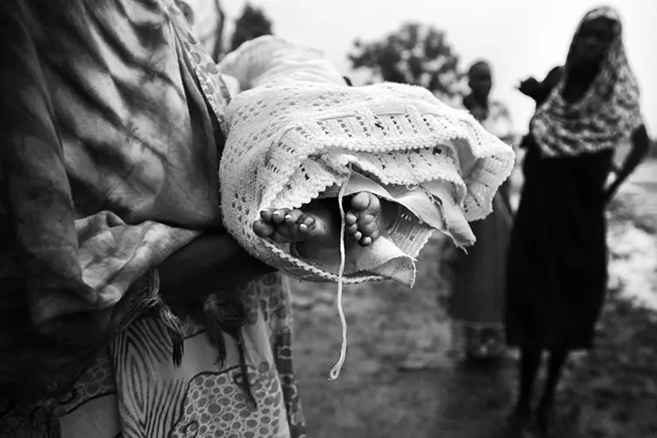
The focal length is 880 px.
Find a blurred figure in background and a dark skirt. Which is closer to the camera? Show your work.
Blurred figure in background: pixel (489, 244), depth ≈ 446.4 cm
Dark skirt: pixel (559, 253), depth ≈ 361.9 cm
Comparison: 361.9 < 446.4
Answer: dark skirt
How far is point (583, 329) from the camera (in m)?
3.692
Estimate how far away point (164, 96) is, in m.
1.476
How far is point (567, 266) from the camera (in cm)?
362.8
